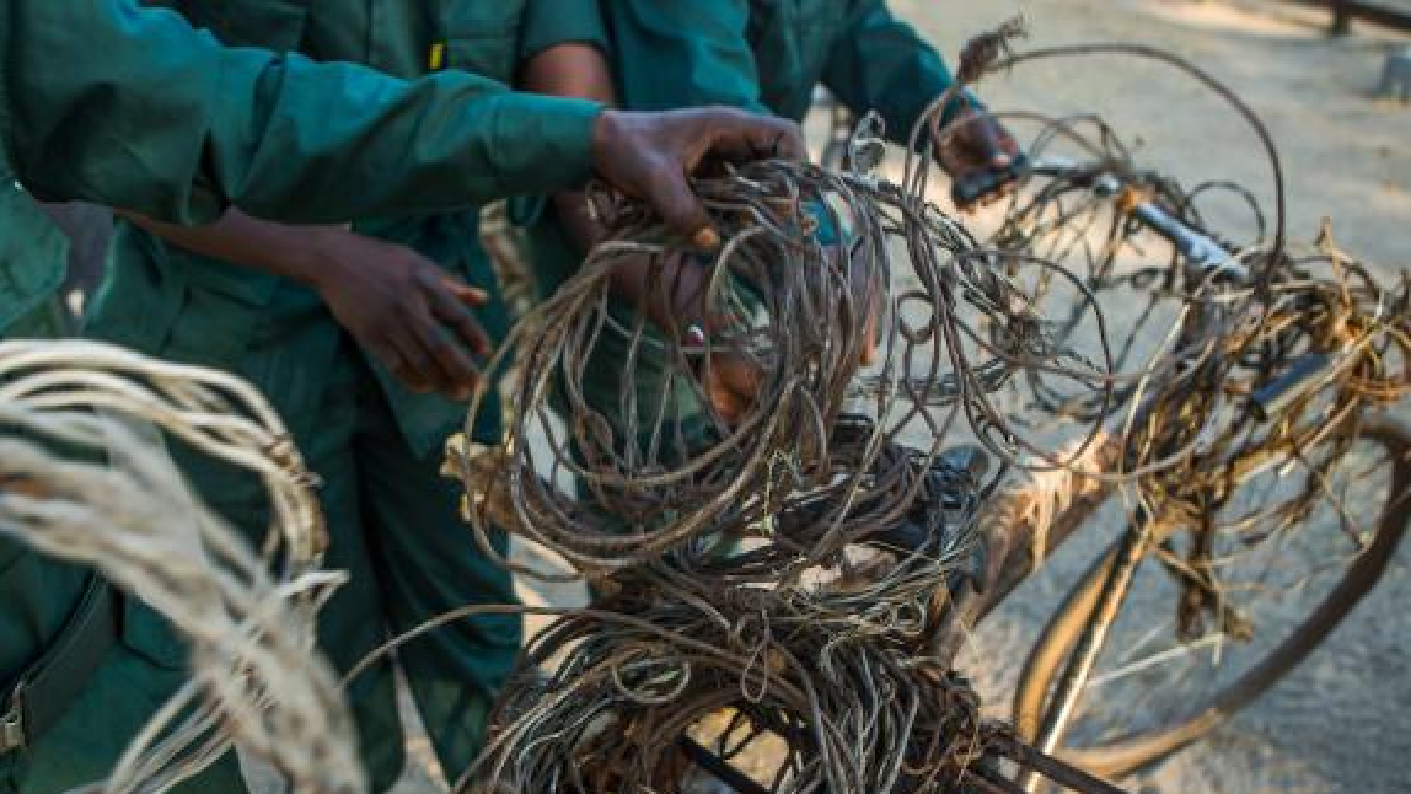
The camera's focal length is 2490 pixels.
how far is it the fabric belt located at 1,716 to the tangled wire snare located at 797,352
Use metres. Reply in plain English.
Best guess: 0.66 m.
